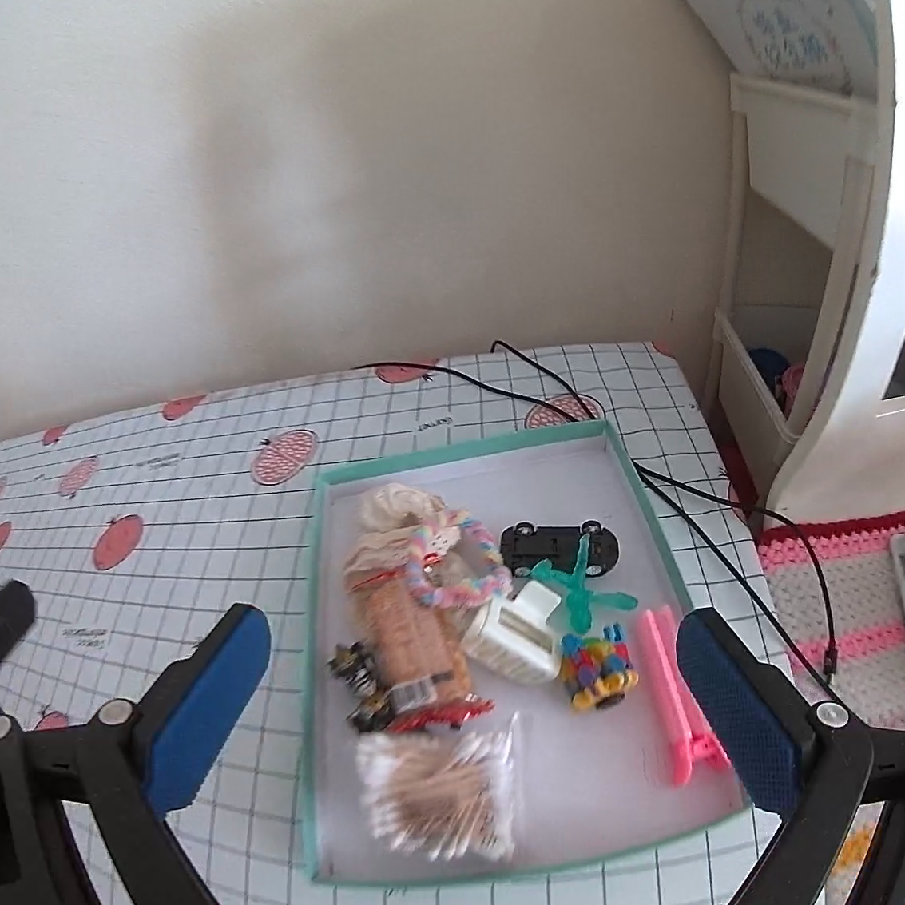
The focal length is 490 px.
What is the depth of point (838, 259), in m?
0.241
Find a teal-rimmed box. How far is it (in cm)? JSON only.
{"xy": [595, 429], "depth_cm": 37.3}
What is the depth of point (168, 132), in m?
0.363
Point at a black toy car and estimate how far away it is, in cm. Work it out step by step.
Pixel: (524, 544)
Edges: (500, 549), (618, 548)
Size in pixels = √((618 − 500)² + (549 − 548)²) = 118 px
Physical size ≈ 7.5 cm
Depth = focal length × physical size ÷ size in pixels = 490 × 7.5 ÷ 118 = 31.1 cm
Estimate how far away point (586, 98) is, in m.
0.357
